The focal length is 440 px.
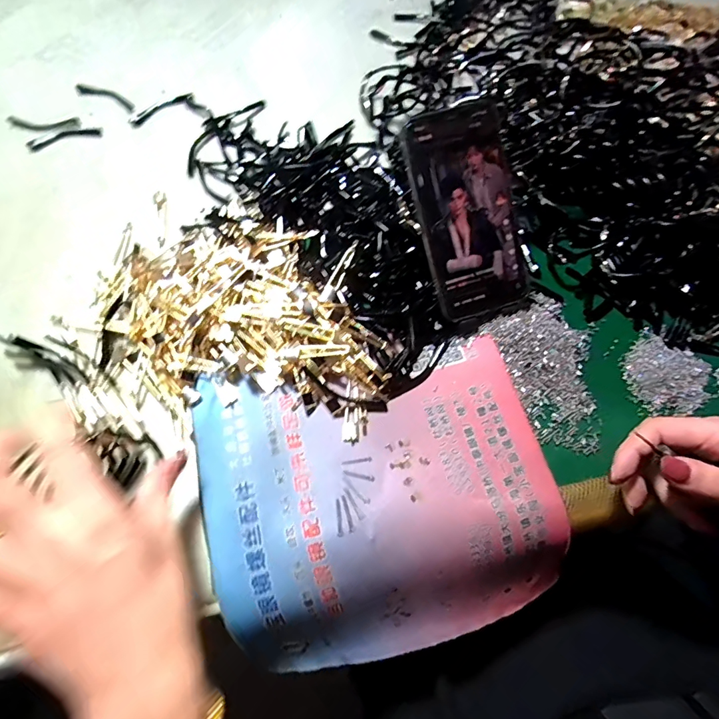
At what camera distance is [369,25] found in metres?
0.54

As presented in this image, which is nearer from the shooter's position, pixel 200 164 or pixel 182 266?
pixel 182 266

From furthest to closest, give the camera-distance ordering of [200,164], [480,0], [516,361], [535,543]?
[480,0]
[200,164]
[516,361]
[535,543]

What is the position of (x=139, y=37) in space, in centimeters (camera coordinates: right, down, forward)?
(-25.9, -37.9, 52.2)

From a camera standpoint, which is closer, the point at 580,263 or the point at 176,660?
the point at 176,660

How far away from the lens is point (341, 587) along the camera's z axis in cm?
31.2

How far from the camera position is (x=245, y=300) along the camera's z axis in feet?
1.17

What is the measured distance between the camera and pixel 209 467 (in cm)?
33.3

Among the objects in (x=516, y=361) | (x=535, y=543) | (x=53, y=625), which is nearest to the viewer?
(x=53, y=625)

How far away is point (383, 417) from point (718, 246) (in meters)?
0.33

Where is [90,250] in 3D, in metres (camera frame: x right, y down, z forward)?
(-0.249, -0.101, 0.412)

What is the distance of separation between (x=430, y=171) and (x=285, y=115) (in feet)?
0.71

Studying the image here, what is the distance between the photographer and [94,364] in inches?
14.33

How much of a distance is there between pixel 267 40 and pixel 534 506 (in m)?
0.58

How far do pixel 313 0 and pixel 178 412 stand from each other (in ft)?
1.79

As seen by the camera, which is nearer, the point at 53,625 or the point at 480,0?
the point at 53,625

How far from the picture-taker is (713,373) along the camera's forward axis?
0.37 meters

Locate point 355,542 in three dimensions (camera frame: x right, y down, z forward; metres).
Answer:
(-0.003, 0.128, 0.311)

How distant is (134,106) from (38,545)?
0.46m

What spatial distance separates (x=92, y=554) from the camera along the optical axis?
0.705 ft

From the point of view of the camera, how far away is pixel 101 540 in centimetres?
21.9

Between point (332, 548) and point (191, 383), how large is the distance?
16.9cm

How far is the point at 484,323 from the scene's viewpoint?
0.38 meters
